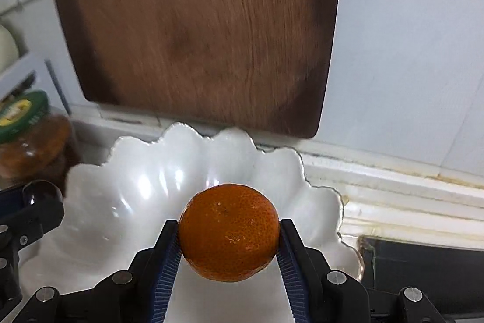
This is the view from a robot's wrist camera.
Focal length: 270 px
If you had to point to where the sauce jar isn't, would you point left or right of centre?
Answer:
right
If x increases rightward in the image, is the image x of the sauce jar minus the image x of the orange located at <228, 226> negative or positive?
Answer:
negative
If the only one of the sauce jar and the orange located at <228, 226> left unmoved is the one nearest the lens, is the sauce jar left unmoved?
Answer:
no
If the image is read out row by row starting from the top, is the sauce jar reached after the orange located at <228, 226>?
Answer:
no
